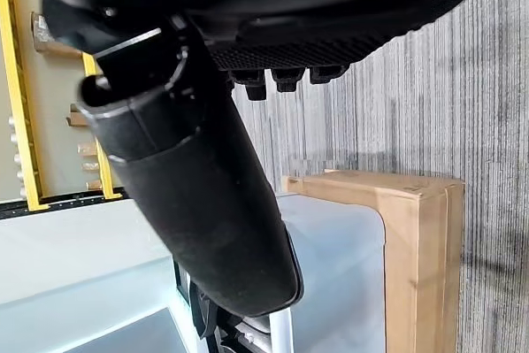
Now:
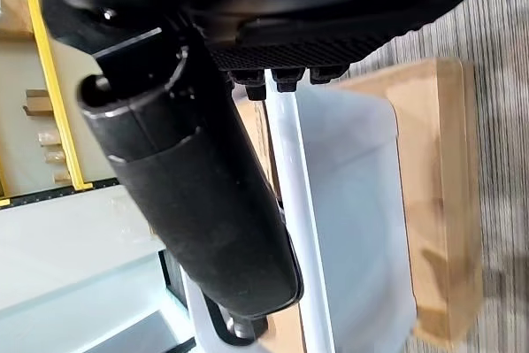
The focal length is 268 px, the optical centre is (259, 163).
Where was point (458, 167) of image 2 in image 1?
[436, 280]
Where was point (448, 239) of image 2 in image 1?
[418, 344]
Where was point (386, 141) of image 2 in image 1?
[371, 254]
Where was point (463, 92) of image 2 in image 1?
[449, 212]
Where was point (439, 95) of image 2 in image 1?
[421, 223]
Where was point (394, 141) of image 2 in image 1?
[380, 250]
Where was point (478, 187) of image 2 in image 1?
[457, 291]
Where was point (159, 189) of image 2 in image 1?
on the gripper
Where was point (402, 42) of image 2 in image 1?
[405, 142]
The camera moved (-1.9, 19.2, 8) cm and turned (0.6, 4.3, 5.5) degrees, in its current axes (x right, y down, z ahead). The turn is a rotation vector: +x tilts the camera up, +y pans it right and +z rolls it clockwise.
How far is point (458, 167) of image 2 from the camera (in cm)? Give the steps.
Same point in image 1: (436, 280)
Lens distortion: small
Corrected for the turn = (436, 280) rotated by (-0.6, -4.3, -5.5) degrees = (419, 262)
Parallax in y = 262 − 167 = 95 px
Pixels from centre = 262 − 163 = 99 px
Depth = (focal length × move down − pixels from centre × move ahead) ÷ parallax = (268 × 19.2 − 99 × 8) ÷ 95 = (5145.6 − 792) ÷ 95 = 4353.6 ÷ 95 = 45.8 cm
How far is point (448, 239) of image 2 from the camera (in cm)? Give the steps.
Same point in image 1: (418, 344)
Lens distortion: small
Corrected for the turn = (418, 344) rotated by (-0.6, -4.3, -5.5) degrees = (409, 326)
Parallax in y = 326 − 239 = 87 px
Pixels from centre = 326 − 163 = 163 px
Depth = (focal length × move down − pixels from centre × move ahead) ÷ parallax = (268 × 19.2 − 163 × 8) ÷ 87 = (5145.6 − 1304) ÷ 87 = 3841.6 ÷ 87 = 44.2 cm
